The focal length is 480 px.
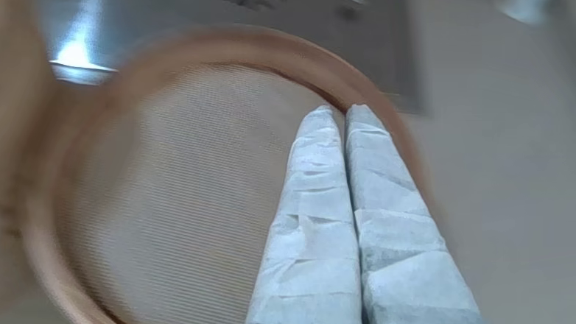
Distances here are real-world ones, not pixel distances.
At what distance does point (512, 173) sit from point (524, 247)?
86mm

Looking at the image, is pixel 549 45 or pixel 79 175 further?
pixel 549 45

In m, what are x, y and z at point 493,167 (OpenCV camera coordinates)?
(0.229, 0.006, 0.524)

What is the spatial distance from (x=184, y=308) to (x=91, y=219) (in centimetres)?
9.7

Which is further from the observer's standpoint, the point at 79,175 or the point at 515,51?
the point at 515,51

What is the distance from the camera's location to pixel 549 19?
2.141 ft

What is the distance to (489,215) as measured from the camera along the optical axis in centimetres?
49.4

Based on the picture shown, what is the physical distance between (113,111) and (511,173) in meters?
0.416

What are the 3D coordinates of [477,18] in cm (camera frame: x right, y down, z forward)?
(26.6, -20.2, 64.8)

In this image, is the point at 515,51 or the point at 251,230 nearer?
the point at 251,230

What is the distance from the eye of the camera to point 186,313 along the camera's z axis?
0.324m

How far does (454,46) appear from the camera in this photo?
24.33 inches

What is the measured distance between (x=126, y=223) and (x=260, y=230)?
3.90 inches

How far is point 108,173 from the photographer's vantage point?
36.9 centimetres

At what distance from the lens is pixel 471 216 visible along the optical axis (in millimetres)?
492

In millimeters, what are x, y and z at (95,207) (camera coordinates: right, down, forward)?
(-143, 33, 356)

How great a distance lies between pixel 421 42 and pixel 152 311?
475 mm

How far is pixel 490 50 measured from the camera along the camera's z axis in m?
0.618

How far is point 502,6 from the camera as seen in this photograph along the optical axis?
0.662 meters

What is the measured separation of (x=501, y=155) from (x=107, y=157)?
0.416 metres

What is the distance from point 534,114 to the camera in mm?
565
